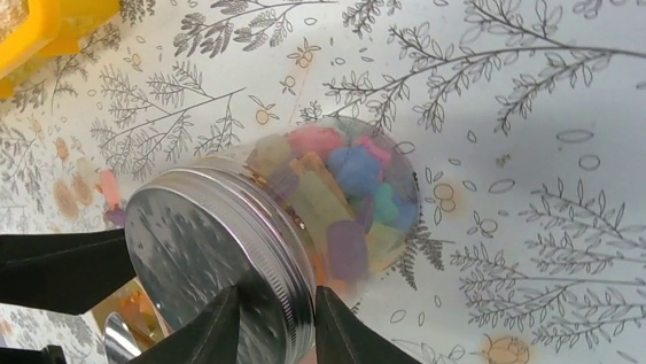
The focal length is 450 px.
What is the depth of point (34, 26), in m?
0.24
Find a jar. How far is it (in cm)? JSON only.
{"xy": [289, 213], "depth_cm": 14.4}
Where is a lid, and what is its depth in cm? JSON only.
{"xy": [205, 234], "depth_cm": 14.1}
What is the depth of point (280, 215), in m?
0.14
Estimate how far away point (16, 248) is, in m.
0.19
